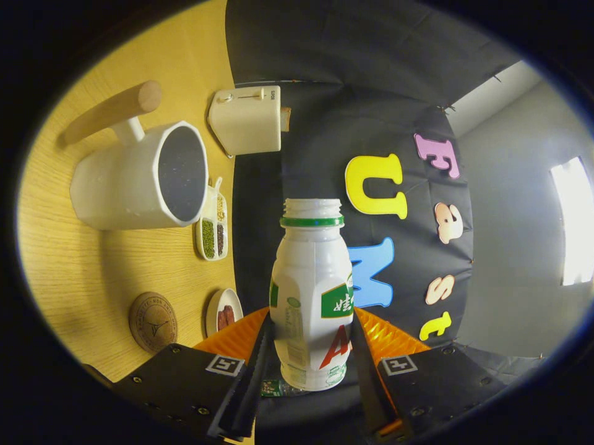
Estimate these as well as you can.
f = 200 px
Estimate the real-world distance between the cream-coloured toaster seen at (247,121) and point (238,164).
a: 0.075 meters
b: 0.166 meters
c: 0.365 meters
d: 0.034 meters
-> c
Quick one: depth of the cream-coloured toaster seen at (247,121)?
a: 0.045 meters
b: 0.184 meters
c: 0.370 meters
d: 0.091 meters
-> c
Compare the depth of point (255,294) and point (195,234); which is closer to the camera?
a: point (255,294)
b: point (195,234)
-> b
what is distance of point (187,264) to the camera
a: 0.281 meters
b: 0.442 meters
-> a
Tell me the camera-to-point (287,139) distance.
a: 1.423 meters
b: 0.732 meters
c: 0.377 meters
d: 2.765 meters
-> b
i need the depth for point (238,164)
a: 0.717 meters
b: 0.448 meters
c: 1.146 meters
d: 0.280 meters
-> a
